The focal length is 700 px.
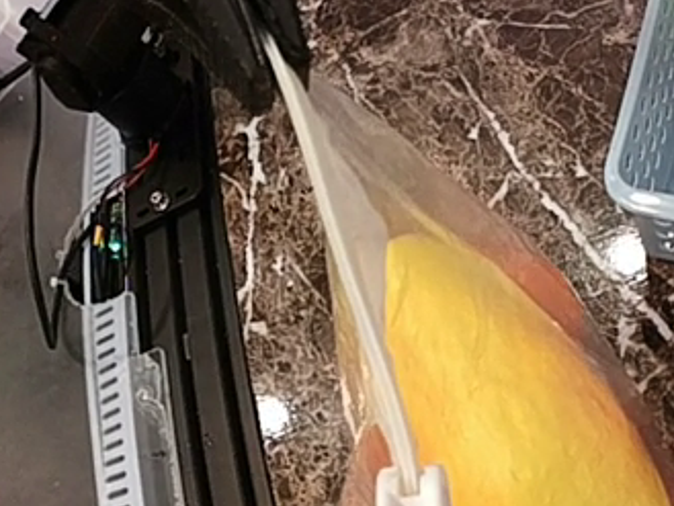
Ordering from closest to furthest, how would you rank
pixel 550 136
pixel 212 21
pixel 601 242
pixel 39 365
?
pixel 212 21, pixel 601 242, pixel 550 136, pixel 39 365

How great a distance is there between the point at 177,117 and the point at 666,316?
373mm

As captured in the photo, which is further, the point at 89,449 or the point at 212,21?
the point at 89,449

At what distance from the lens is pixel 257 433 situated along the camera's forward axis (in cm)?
38.6

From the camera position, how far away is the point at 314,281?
41.1cm

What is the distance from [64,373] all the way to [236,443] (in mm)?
161

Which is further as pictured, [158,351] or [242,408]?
[158,351]

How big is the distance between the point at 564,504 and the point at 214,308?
330 millimetres

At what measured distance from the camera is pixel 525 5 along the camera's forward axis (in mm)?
429

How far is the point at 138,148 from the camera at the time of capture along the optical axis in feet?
1.714

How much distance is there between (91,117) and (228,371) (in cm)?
29.9

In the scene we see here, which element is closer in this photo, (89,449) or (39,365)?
(89,449)

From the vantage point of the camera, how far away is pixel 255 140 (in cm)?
48.5

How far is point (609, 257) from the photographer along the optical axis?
1.101 ft

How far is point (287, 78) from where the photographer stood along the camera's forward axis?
0.366 feet

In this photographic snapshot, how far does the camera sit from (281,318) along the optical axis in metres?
0.411

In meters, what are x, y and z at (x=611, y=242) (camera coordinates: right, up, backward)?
(0.139, 0.004, -0.338)

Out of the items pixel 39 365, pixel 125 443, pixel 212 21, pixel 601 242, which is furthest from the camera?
pixel 39 365

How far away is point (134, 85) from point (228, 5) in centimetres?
40.2

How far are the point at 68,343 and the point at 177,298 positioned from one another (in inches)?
3.95

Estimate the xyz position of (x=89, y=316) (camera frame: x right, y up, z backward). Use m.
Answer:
(-0.178, -0.047, -0.485)

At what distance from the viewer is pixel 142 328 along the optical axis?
0.459 meters

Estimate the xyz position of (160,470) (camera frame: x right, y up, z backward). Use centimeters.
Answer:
(-10.7, -13.1, -40.3)
